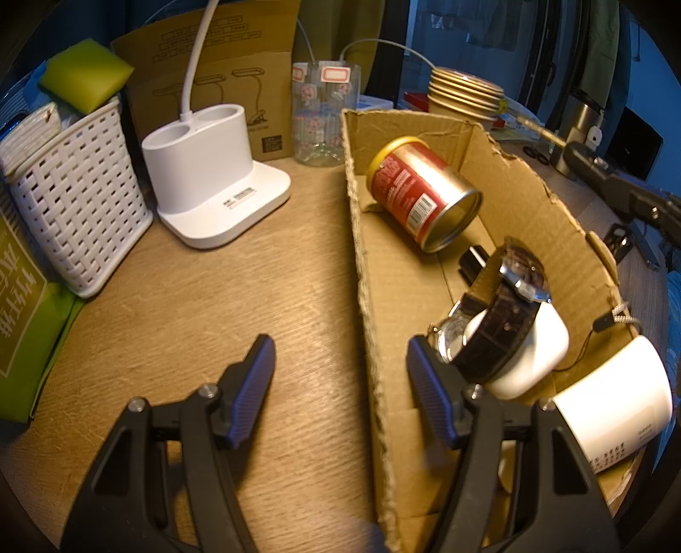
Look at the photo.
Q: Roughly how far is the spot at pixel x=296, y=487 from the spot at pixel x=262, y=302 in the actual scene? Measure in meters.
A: 0.100 meters
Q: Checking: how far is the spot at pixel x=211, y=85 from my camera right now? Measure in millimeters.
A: 165 millimeters
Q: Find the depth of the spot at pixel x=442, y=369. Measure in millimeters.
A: 87 millimeters
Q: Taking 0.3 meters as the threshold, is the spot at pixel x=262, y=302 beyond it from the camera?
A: no
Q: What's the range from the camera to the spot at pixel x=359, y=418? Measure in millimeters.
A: 107 millimeters
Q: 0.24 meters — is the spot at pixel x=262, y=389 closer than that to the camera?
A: yes
